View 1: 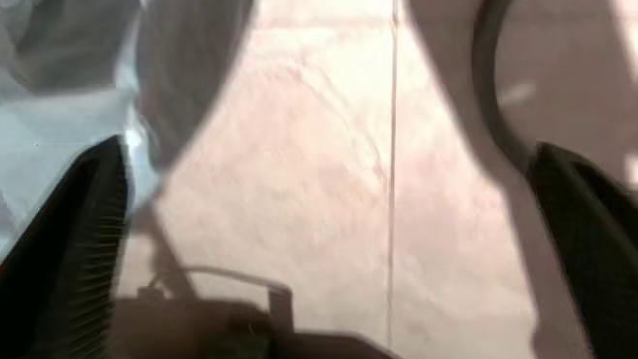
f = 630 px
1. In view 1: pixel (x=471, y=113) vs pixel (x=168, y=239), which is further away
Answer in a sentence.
The farther one is pixel (x=168, y=239).
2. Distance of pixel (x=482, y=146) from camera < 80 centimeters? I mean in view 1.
yes
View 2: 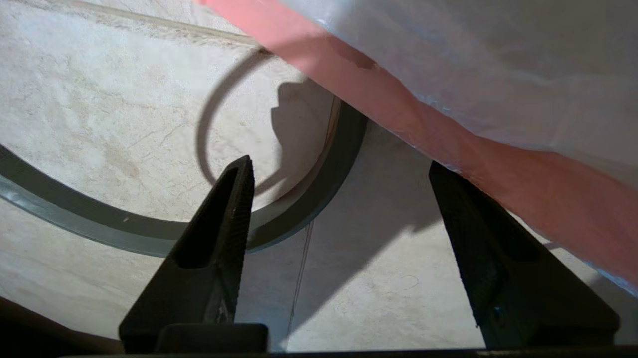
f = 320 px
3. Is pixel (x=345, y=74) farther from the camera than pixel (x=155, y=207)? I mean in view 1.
no
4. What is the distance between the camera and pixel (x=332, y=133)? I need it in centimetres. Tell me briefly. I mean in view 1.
Estimated at 47.5 centimeters.
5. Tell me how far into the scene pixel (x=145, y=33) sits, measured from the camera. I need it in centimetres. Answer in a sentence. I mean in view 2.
The depth is 12.8 centimeters.
